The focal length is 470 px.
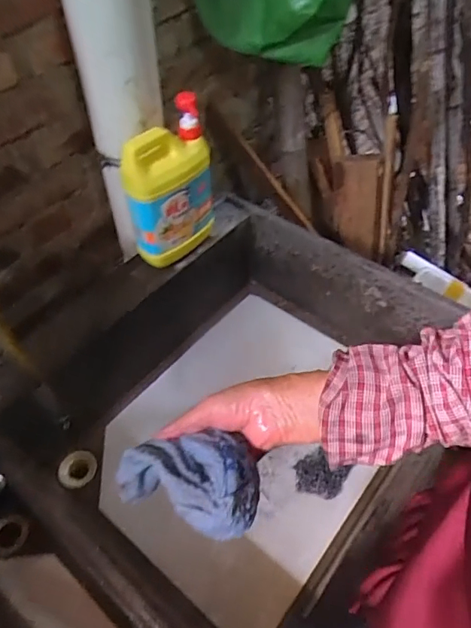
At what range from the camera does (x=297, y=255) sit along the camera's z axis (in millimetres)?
833

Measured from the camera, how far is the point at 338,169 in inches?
42.17

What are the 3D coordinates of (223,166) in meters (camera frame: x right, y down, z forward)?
(-0.028, -0.331, 1.060)

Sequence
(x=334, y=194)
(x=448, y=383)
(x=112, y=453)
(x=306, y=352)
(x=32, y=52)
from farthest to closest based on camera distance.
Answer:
1. (x=334, y=194)
2. (x=306, y=352)
3. (x=112, y=453)
4. (x=32, y=52)
5. (x=448, y=383)

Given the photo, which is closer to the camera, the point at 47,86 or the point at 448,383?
the point at 448,383

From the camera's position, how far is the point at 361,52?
1254 mm

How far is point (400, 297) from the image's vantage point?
0.748m

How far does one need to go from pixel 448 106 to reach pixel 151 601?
46.00 inches

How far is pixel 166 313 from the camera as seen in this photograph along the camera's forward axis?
3.316 ft

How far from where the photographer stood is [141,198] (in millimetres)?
649

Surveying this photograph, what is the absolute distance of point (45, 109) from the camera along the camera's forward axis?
2.142ft

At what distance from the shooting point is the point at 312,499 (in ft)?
2.247

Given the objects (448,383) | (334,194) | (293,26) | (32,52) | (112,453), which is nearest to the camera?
(448,383)

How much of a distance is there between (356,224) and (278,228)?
0.435 m

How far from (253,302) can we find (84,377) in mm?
336

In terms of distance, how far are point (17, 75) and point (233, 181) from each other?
579 mm

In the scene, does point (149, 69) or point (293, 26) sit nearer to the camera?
point (149, 69)

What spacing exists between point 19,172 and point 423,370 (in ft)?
1.968

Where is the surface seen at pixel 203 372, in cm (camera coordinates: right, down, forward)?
(-5.5, 9.9, 80.4)

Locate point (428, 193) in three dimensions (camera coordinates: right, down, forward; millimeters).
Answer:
(505, -316, 1234)

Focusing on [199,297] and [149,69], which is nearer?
[149,69]

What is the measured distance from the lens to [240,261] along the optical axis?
920 millimetres

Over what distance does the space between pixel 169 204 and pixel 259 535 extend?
488 millimetres
